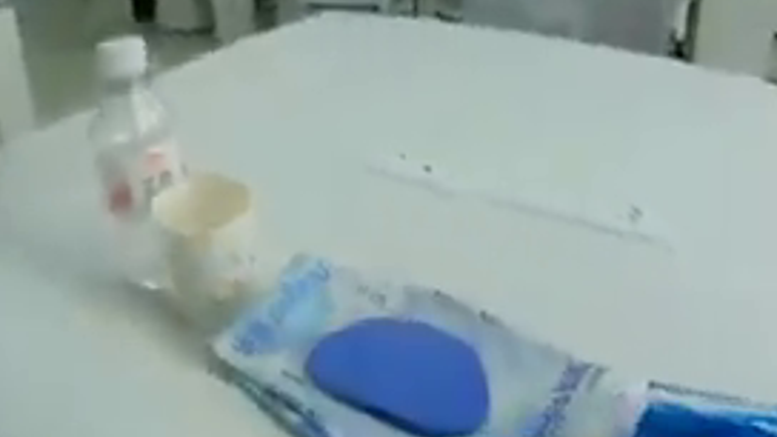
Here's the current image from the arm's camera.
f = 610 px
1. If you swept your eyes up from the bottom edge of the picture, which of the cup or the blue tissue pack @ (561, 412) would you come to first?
the blue tissue pack
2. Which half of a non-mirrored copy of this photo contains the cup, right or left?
left
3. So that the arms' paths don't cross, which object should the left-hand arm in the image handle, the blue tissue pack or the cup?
the cup
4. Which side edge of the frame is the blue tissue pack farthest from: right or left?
left
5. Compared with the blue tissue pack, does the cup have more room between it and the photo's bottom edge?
yes
